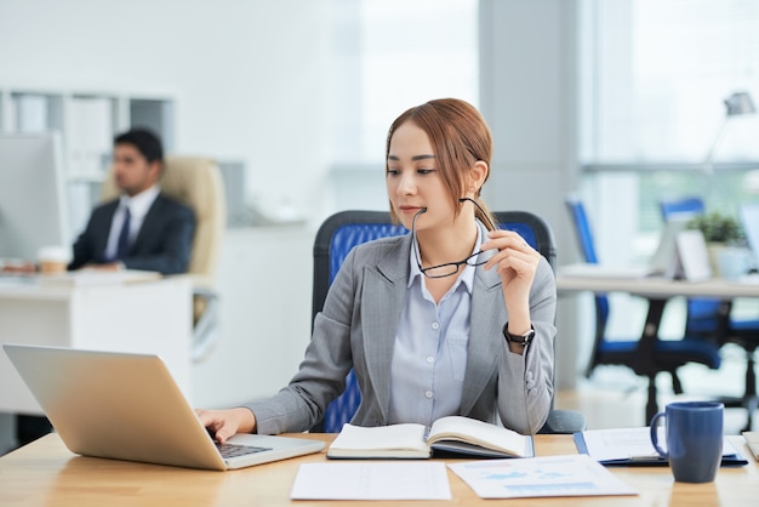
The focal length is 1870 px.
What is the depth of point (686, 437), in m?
2.49
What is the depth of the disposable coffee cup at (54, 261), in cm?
591.9
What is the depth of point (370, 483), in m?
2.52
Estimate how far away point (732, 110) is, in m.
7.61
